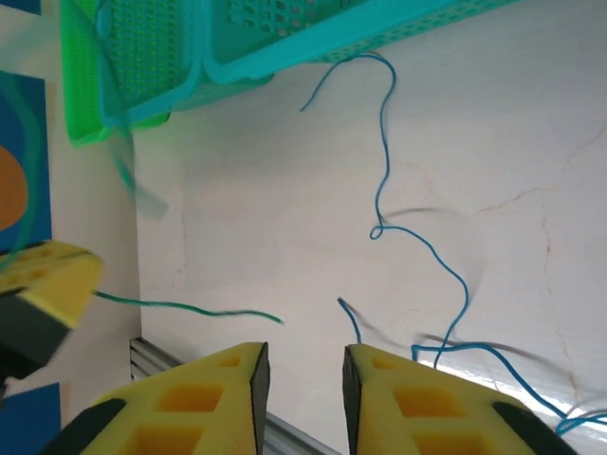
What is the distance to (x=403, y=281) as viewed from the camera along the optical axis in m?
0.280

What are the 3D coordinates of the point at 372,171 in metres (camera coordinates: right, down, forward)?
(0.056, -0.045, 0.297)

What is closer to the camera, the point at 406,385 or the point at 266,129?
the point at 406,385

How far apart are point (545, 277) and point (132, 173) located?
70.6cm

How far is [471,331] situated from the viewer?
0.801 ft

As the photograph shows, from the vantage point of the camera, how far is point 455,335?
0.252m

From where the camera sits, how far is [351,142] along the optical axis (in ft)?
1.020

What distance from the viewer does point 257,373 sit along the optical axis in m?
0.080

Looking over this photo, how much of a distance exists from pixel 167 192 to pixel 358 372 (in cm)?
56.2

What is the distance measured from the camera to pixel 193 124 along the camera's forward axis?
0.511 m

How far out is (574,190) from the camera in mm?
200

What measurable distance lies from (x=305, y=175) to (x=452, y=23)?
16.9cm

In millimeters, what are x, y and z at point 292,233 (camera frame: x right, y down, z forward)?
(-9, 6, 371)

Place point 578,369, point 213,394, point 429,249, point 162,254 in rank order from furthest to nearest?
point 162,254 > point 429,249 > point 578,369 > point 213,394

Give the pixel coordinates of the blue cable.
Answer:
[379, 190]

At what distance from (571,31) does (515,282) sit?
14.1cm

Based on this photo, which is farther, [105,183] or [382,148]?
[105,183]

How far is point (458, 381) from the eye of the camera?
0.071m
